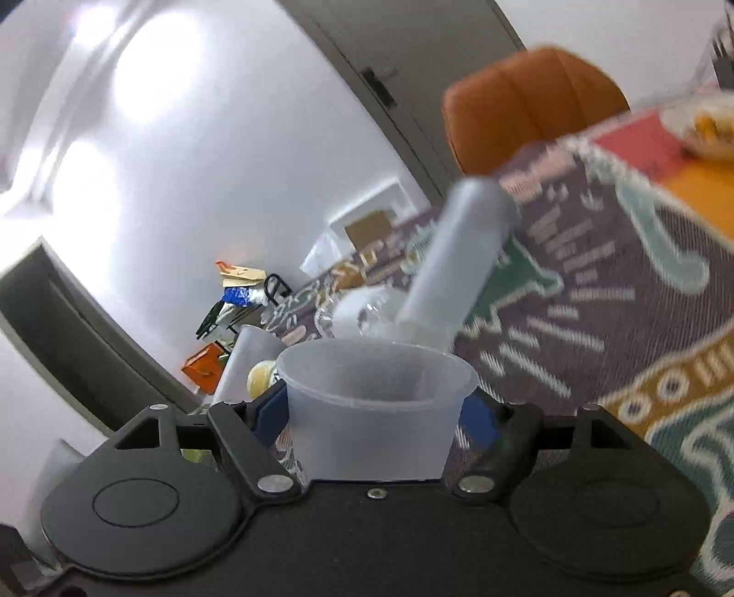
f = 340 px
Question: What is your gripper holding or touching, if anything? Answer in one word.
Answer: Cup

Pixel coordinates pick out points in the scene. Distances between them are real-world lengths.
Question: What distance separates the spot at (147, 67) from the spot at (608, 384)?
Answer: Around 2.314 m, point to point.

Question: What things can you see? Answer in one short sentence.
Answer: I can see translucent cups, a patterned cloth, an orange-brown chair, a door, a plate with food and white walls.

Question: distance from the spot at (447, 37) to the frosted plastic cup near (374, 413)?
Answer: Around 1.747 m, point to point.

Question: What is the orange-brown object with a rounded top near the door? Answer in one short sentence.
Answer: It is the back of a chair.

